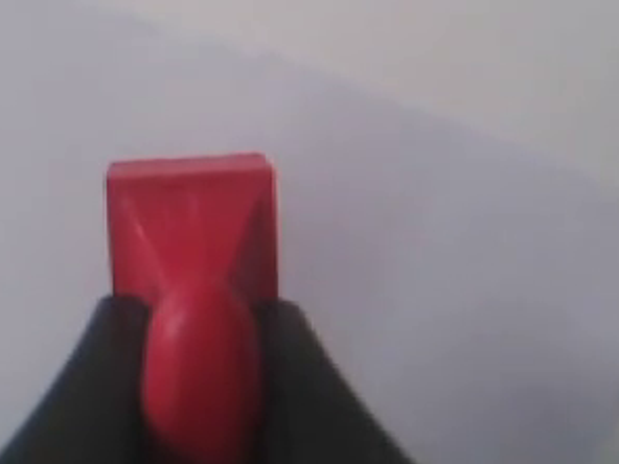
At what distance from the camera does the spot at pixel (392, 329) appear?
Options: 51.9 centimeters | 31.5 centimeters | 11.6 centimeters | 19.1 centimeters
19.1 centimeters
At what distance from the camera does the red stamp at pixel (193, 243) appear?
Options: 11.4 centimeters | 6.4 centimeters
11.4 centimeters
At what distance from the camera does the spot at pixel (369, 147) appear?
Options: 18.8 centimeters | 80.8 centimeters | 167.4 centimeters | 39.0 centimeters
18.8 centimeters
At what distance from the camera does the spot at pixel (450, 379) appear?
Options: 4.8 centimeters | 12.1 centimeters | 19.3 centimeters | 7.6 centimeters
19.3 centimeters
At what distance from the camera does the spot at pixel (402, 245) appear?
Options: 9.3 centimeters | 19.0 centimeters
19.0 centimeters
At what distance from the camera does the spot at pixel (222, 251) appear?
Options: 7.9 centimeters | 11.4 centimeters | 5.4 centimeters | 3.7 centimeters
11.4 centimeters
